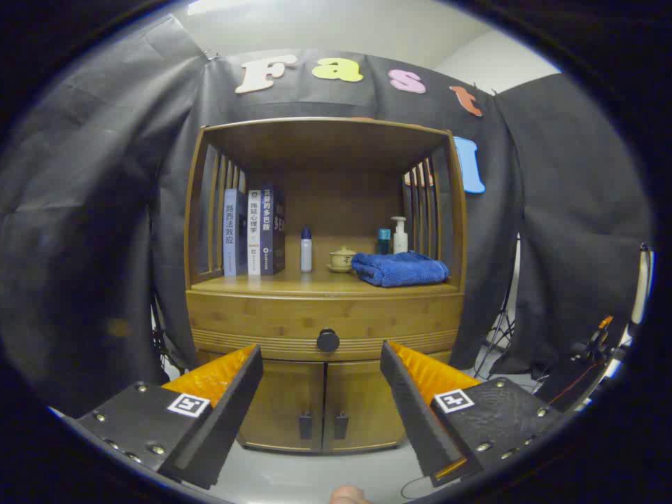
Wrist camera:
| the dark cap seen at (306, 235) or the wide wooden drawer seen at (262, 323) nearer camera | The wide wooden drawer |
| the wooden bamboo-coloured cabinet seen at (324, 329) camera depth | 0.37 m |
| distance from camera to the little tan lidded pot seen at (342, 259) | 0.62 m |
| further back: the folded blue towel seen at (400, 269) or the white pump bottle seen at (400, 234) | The white pump bottle |
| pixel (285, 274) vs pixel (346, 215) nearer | Pixel (285, 274) |
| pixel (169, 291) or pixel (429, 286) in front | Pixel (429, 286) |
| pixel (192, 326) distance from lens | 0.35 m |
